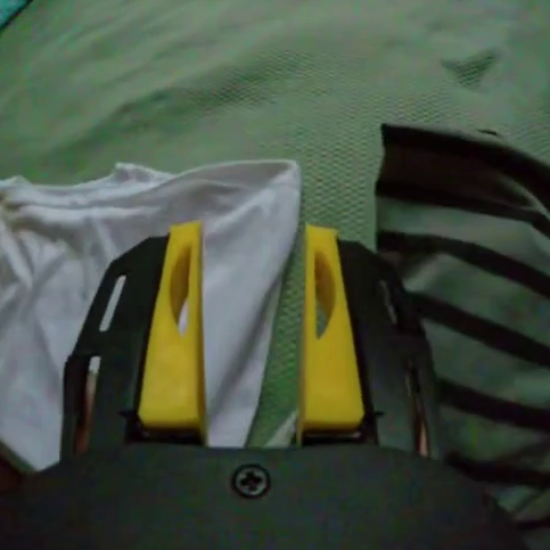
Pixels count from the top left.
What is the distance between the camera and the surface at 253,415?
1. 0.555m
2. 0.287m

2

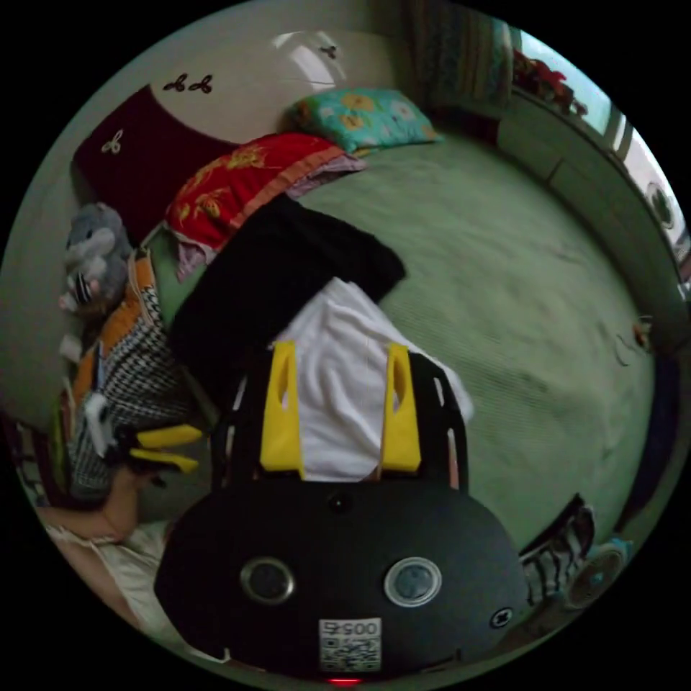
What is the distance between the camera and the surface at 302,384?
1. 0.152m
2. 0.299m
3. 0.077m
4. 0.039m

2

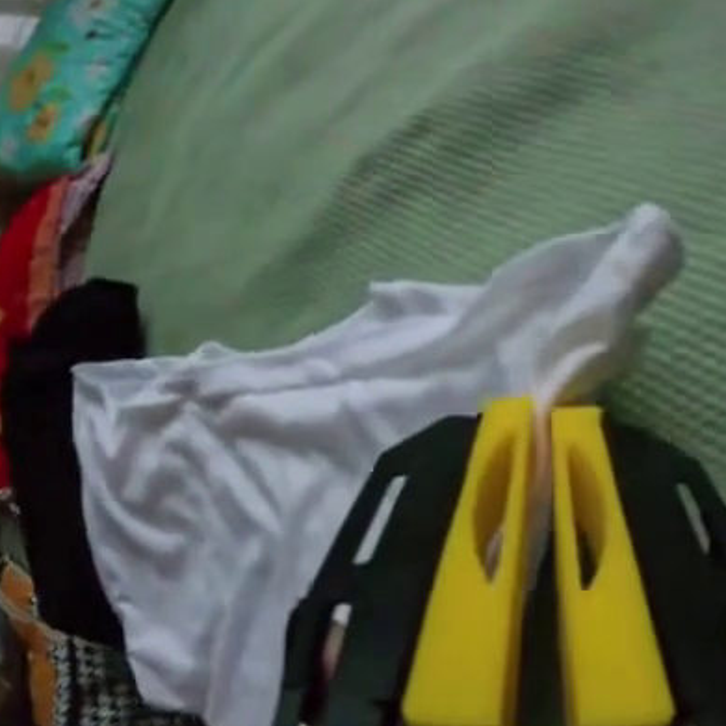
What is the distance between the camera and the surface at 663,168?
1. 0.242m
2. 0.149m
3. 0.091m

1

